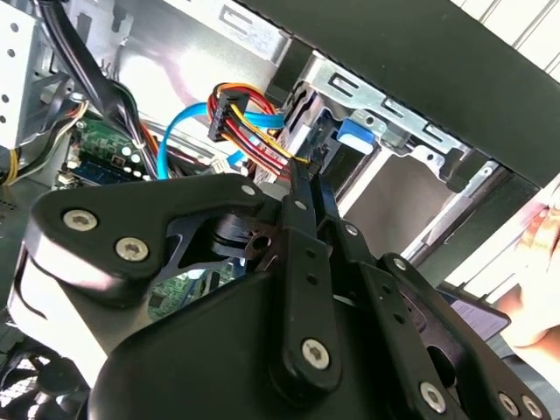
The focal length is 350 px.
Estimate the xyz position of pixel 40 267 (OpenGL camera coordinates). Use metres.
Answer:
(-0.048, -0.012, -0.069)

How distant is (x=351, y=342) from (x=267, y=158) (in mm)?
104

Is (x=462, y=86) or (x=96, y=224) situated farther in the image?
(x=462, y=86)

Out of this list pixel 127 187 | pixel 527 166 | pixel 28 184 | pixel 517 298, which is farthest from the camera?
pixel 517 298

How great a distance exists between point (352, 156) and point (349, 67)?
0.161ft

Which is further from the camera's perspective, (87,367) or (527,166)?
(527,166)

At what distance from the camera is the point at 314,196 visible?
0.467 ft

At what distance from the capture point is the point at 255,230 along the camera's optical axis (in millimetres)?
112

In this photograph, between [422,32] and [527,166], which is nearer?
[422,32]

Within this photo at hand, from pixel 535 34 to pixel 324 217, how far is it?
28.1cm

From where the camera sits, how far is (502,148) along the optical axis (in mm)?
145

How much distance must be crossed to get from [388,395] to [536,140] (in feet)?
0.434

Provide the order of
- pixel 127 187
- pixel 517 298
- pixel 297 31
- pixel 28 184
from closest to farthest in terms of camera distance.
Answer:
pixel 127 187 < pixel 297 31 < pixel 28 184 < pixel 517 298

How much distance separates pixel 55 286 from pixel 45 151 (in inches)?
11.80

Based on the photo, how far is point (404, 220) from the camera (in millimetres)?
226

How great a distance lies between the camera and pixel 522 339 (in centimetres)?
49.4

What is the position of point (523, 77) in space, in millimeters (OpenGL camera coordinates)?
(94, 50, -131)

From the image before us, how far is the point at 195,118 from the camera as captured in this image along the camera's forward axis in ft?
1.026

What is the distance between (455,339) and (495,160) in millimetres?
93

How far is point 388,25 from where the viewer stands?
0.398 ft

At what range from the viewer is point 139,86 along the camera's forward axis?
298 mm

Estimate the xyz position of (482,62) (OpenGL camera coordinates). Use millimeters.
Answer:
(76, 54, -128)

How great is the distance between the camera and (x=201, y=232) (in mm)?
108
